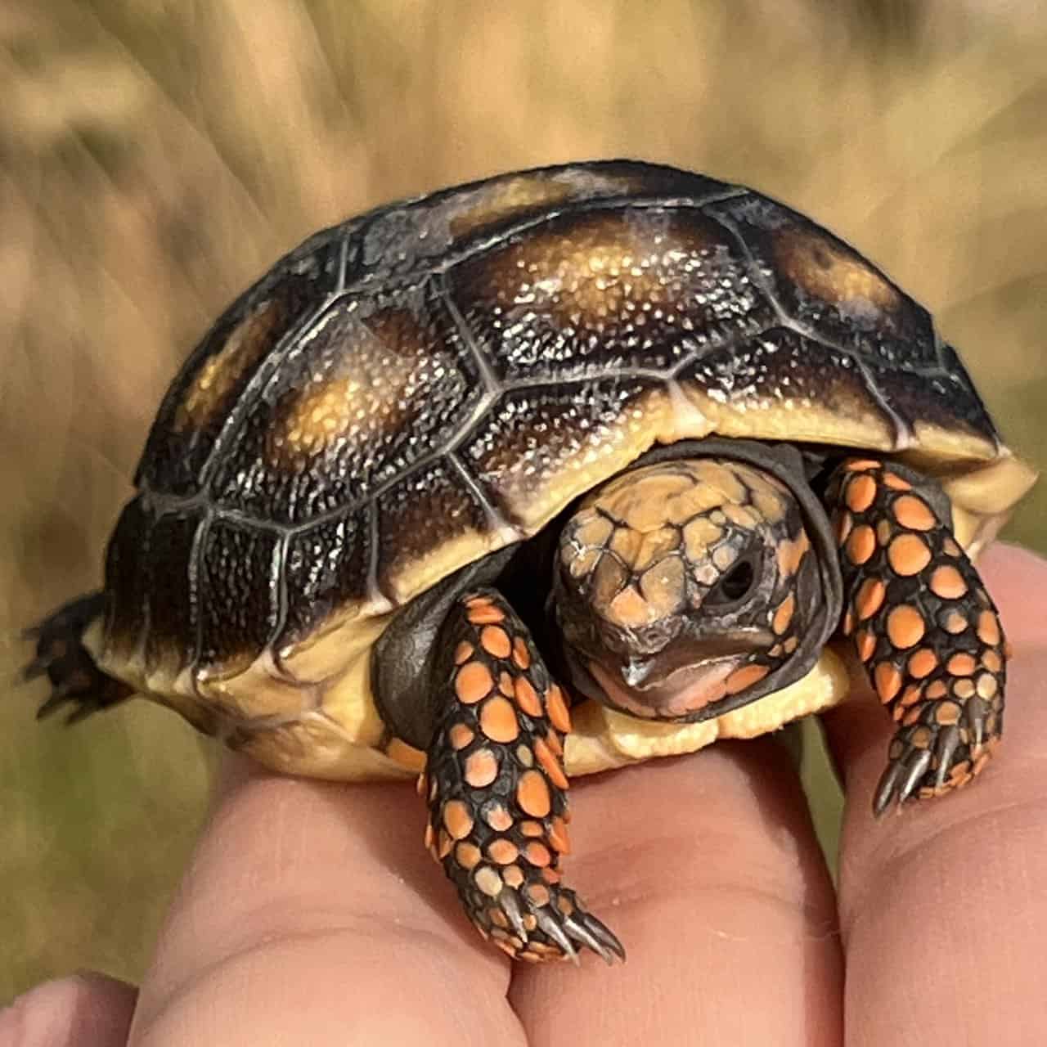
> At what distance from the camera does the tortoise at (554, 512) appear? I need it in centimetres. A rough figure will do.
I'd estimate 11 centimetres.
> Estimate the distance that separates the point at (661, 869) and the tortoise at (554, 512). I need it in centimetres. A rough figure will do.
2 centimetres or so.
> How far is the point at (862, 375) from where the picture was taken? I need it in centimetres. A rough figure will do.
Close to 12 centimetres.
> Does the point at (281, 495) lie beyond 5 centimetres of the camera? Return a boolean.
true
